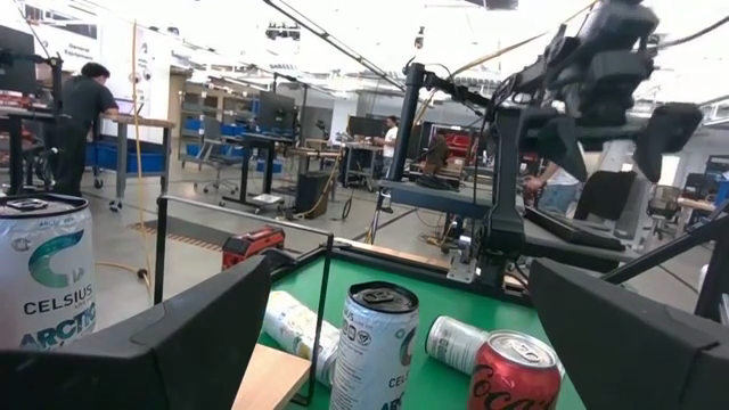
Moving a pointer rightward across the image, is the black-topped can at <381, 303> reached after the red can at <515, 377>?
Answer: No.
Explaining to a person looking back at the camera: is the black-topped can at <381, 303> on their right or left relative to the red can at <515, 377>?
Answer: Right.
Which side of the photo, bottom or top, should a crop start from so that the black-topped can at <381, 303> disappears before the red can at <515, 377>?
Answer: Top.
